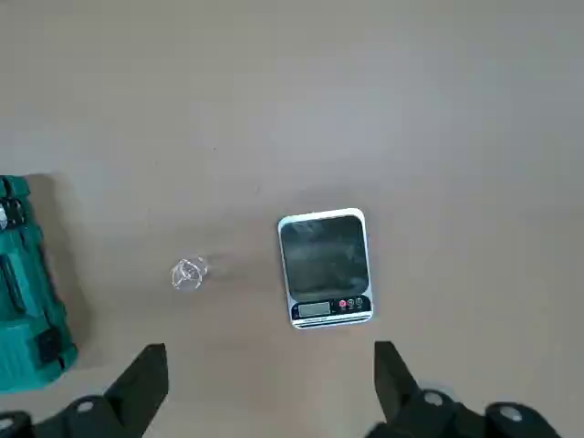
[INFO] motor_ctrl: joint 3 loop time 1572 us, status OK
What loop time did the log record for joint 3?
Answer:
1572 us
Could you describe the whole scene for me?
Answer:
The camera looks down on a smooth, pale greyish-beige surface. A digital scale with a dark platform sits near the middle, with a small transparent object to its left and a teal case with black latches cut off by the left edge. Two black gripper fingers reach in from the bottom corners.
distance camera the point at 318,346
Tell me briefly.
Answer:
64.4 centimeters.
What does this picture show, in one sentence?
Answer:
A small digital scale, a little clear object and part of a teal case sit on a plain pale surface, with black gripper fingers at the bottom edge.
